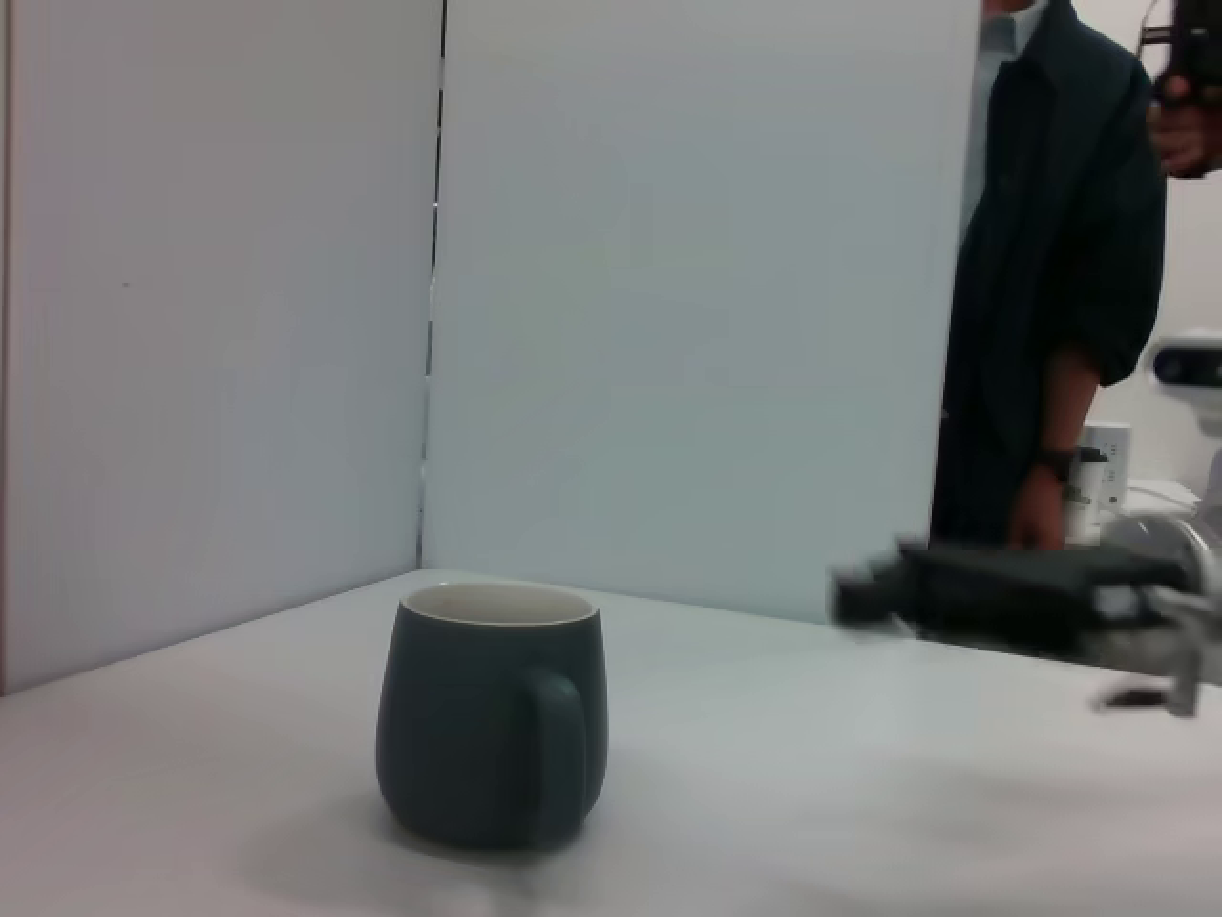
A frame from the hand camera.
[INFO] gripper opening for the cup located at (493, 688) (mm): 92
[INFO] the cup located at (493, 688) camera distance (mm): 442
